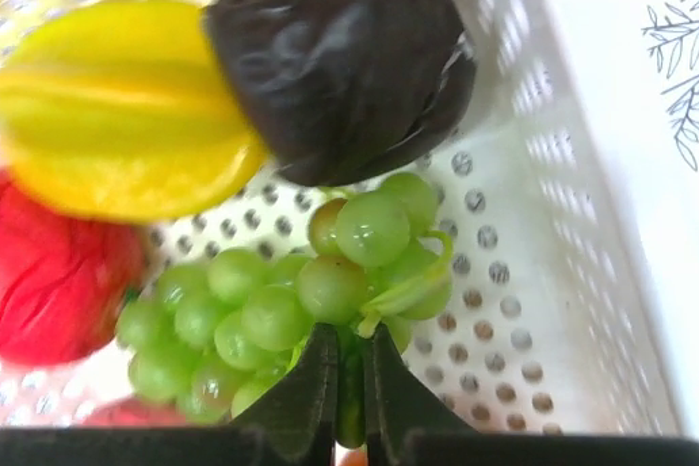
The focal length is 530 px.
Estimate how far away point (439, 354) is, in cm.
18.1
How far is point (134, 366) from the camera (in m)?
0.17
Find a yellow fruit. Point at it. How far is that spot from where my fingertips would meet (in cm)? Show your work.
Where the fingertips would meet: at (354, 337), depth ≈ 14.9 cm
Yellow fruit: at (119, 123), depth ≈ 13.2 cm
Forward = object depth - fingertip depth = 13.2 - 14.9 = -1.7 cm
Right of the fingertips ≈ -5.8 cm
Down from the fingertips ≈ -5.5 cm
Total distance = sqrt(forward^2 + right^2 + down^2) = sqrt((-1.7)^2 + (-5.8)^2 + (-5.5)^2) = 8.2 cm
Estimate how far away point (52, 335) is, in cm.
16.3
